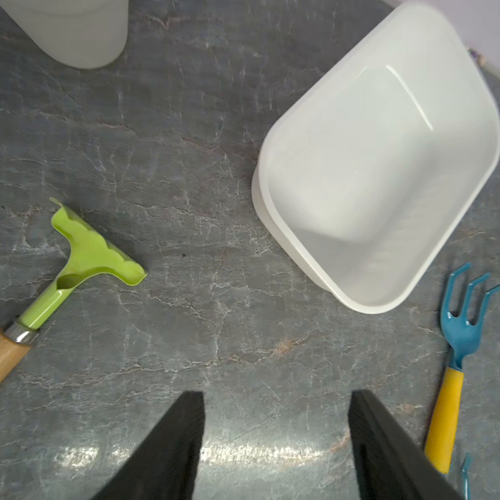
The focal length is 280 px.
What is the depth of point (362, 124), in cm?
29.7
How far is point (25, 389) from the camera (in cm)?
19.6
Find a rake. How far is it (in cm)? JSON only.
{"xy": [76, 267], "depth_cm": 20.0}
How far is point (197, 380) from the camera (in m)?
0.23
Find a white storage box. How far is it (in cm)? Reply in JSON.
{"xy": [380, 173], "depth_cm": 30.4}
